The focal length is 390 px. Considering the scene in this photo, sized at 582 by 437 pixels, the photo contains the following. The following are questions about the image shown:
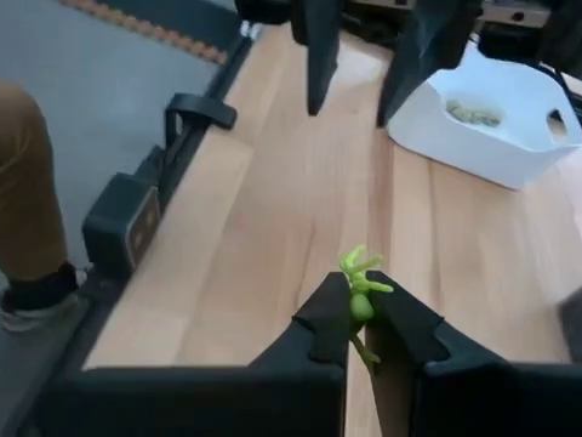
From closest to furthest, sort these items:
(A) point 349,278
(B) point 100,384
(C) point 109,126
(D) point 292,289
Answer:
(B) point 100,384 → (A) point 349,278 → (D) point 292,289 → (C) point 109,126

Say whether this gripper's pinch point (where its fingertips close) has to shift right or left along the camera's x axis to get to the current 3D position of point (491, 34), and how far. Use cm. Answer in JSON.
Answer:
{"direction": "right", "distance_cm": 9.3}

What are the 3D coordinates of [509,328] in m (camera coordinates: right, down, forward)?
(0.190, 0.095, 0.330)

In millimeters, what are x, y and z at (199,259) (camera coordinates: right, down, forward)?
(-66, 30, 291)

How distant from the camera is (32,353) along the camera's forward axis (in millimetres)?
948

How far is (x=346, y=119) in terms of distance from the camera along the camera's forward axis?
1.422ft

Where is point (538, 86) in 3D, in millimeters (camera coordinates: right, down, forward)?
(308, -163, 472)

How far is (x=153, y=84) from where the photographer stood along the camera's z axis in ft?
5.453

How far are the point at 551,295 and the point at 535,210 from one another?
11.2 centimetres

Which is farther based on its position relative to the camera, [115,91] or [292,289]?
[115,91]

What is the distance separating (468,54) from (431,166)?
0.517ft

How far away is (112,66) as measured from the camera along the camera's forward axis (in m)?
1.663

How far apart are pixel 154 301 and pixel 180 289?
0.018 m

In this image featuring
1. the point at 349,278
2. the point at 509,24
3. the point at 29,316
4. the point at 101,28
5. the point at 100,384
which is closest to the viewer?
the point at 100,384

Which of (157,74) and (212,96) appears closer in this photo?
(212,96)

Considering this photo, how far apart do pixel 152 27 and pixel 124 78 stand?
0.429 m

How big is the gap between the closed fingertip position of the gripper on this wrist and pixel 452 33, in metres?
0.168

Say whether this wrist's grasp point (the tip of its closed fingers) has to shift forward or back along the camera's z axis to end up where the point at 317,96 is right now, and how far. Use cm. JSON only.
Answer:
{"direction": "forward", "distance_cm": 11.7}

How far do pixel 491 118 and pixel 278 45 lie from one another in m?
0.292

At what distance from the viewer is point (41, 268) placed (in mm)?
841

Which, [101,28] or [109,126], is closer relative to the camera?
[109,126]

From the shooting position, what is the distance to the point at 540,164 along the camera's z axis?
1.322 feet

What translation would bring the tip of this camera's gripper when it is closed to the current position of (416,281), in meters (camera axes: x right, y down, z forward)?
(0.091, 0.034, 0.224)

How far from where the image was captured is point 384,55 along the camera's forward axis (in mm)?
544

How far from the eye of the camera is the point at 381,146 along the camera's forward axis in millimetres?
423

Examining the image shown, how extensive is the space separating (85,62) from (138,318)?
1702 mm

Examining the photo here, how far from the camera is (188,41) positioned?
1907 millimetres
